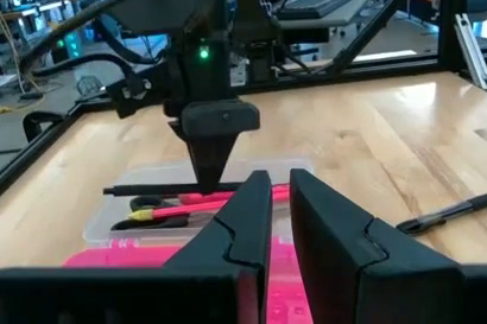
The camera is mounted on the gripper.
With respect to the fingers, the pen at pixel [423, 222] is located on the right.
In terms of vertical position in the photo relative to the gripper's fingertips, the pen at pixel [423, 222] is further down.
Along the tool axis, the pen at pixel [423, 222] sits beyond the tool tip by 19.7 cm.
